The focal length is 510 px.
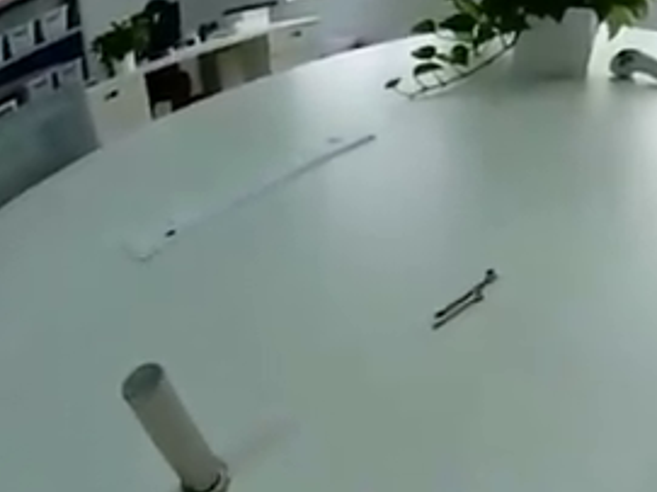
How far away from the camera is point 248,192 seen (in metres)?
0.508

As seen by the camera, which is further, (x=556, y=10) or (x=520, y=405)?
(x=556, y=10)

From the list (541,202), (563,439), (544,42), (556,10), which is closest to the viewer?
(563,439)

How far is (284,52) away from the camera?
3.206 metres

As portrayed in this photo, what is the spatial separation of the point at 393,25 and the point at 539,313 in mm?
3381

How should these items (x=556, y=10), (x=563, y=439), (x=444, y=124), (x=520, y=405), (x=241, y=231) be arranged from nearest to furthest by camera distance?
(x=563, y=439)
(x=520, y=405)
(x=241, y=231)
(x=444, y=124)
(x=556, y=10)

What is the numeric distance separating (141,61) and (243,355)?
341.9 cm

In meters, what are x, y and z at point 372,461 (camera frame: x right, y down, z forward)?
(0.015, 0.091, 0.205)

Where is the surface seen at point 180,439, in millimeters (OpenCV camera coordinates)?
(-65, 72, 193)

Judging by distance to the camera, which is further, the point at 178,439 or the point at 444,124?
the point at 444,124

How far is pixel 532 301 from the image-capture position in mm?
274

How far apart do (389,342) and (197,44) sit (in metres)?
3.418

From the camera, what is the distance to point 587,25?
2.284 ft

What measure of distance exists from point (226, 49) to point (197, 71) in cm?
53.6

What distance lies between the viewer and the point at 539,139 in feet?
1.677

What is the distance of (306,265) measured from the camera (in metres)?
0.360

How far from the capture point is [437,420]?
0.707ft

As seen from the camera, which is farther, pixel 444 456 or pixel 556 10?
pixel 556 10

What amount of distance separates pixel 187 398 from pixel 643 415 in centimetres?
23.5

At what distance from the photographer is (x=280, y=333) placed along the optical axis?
0.298 m

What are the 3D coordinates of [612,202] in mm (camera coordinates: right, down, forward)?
(222, -42, 366)

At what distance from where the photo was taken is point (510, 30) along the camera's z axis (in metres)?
0.712

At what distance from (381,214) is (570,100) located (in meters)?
0.413
